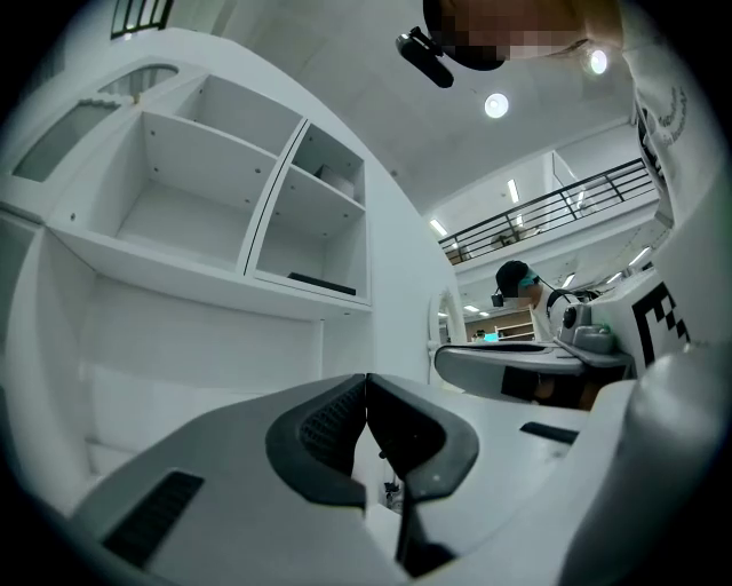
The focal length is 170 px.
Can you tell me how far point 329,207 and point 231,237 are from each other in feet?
1.107

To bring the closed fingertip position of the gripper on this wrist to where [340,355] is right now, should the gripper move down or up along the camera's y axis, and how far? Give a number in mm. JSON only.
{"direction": "down", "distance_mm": 153}

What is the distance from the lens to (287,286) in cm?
31.3

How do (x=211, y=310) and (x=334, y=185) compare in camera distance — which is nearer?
(x=211, y=310)

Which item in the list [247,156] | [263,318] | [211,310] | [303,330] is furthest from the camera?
[303,330]

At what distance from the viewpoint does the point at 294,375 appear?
50.9cm

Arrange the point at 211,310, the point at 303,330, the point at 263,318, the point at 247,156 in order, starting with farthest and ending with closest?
the point at 303,330 > the point at 263,318 > the point at 211,310 > the point at 247,156

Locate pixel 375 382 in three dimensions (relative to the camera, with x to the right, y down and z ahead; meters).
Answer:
(0.005, 0.053, 0.094)

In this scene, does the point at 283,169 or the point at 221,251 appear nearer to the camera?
the point at 283,169

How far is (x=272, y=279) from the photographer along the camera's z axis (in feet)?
0.973

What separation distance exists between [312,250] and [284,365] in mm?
439

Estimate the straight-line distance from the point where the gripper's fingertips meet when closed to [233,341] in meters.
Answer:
0.501

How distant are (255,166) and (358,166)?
17.89 inches

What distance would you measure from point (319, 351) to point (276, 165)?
0.597 metres

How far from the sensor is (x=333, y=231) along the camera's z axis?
60.3cm

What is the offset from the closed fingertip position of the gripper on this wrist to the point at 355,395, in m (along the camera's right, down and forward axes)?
(-0.015, 0.008, -0.017)

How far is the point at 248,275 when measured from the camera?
0.265 metres

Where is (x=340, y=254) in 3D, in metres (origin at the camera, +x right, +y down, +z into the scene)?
(-0.102, -0.147, 0.659)

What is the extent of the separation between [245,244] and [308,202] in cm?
27.3

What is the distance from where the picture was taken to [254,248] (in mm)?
281

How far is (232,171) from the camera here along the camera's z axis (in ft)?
1.148

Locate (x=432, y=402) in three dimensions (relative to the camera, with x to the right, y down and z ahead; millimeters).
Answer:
(29, 48, 66)

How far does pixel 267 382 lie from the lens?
446mm

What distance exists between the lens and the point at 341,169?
0.670 m

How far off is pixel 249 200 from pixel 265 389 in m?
0.591

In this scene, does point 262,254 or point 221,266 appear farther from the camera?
point 262,254
